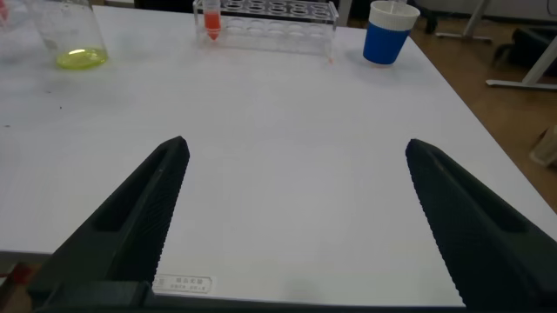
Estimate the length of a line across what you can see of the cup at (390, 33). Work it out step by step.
Real size ~ 6.3 cm
Opposite edges: (367, 29), (407, 36)
Size in pixels = sqrt((407 - 367)**2 + (36 - 29)**2) = 41 px
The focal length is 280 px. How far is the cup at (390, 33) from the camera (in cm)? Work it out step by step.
Distance from the camera = focal length * real size / size in pixels = 280 * 6.3 / 41 = 43.0 cm
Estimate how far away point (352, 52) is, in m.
0.535
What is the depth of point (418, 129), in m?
0.376
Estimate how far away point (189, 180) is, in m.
0.283
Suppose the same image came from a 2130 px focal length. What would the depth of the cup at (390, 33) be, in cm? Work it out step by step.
Distance from the camera = focal length * real size / size in pixels = 2130 * 6.3 / 41 = 327.3 cm
